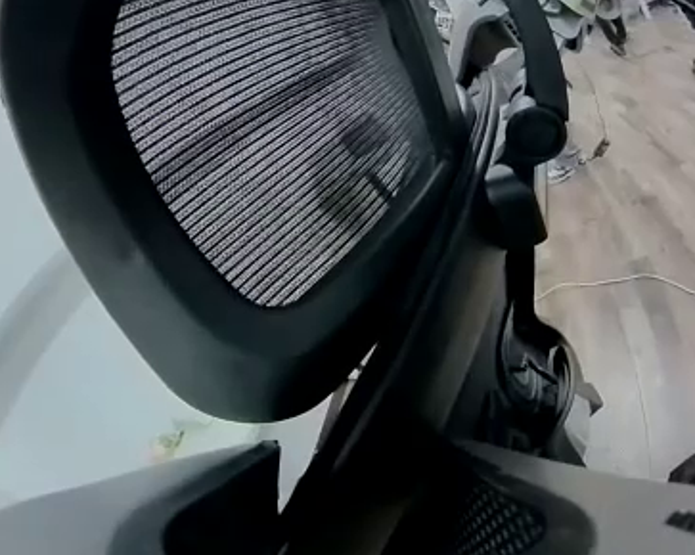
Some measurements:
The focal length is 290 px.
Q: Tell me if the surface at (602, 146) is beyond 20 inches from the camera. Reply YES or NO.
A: YES.
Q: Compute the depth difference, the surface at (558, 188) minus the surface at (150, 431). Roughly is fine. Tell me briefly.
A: 22 inches behind.
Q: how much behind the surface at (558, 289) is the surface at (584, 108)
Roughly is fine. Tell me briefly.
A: 22 inches, approximately.
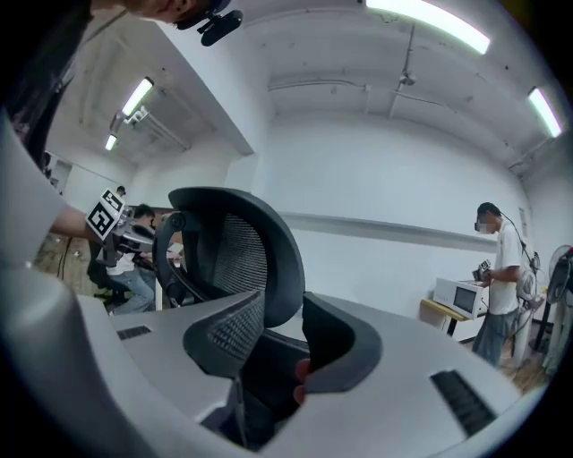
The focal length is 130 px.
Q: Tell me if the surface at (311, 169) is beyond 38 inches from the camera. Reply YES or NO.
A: YES.
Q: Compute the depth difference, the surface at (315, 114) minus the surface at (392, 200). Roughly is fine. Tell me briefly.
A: 17 inches behind.
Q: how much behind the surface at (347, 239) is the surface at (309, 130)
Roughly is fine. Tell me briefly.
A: 9 inches, approximately.
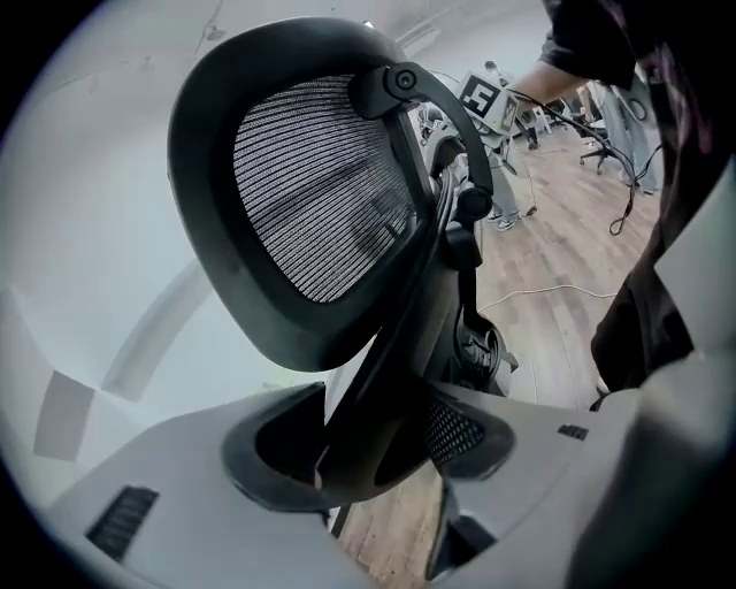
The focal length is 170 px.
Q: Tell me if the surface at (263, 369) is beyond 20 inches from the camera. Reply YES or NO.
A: YES.
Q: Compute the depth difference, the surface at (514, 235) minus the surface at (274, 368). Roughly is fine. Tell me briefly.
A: 14 inches behind.
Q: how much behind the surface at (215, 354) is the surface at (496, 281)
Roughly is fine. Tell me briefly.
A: 18 inches, approximately.
